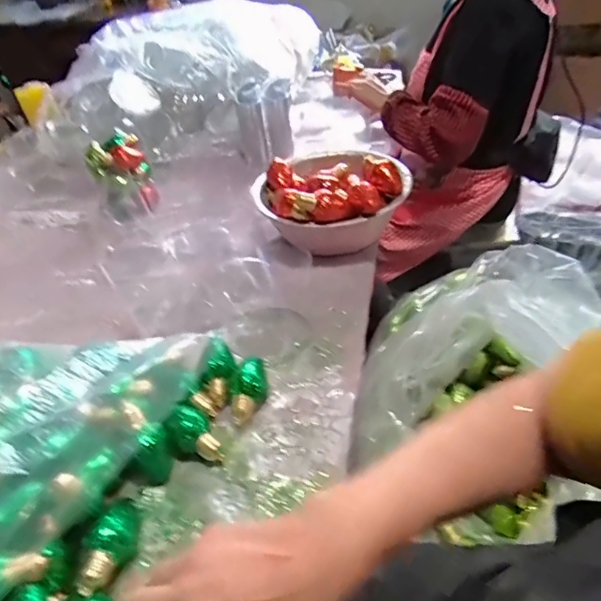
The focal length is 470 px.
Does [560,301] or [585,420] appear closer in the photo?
[585,420]

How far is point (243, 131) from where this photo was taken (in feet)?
3.860

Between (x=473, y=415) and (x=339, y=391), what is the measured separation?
0.316m

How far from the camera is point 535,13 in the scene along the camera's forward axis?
2.630ft

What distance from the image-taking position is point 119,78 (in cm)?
125.5

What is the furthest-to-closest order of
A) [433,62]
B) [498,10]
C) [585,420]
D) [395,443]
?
1. [433,62]
2. [498,10]
3. [395,443]
4. [585,420]

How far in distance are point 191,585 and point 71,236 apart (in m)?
0.883

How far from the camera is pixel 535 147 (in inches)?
40.11

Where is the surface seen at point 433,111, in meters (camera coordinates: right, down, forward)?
(0.247, -0.352, 0.872)

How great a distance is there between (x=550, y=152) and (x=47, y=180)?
1.377m

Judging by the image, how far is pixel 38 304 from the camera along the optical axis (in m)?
0.871

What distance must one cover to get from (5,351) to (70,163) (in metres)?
0.870

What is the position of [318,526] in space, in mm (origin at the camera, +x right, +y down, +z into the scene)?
(10, 127, 264)

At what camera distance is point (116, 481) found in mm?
551

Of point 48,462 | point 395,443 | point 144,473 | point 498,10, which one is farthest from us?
point 498,10

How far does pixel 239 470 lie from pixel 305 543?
12.43 inches

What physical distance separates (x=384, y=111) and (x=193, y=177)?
1.643 ft

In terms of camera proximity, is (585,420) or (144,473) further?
(144,473)

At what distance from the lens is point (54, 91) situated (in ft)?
4.457

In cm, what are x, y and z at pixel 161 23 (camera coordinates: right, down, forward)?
(-50.1, -100.1, 169.3)

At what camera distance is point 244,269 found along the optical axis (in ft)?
2.806

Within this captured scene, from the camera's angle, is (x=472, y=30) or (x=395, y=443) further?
(x=472, y=30)

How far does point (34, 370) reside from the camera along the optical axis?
610mm
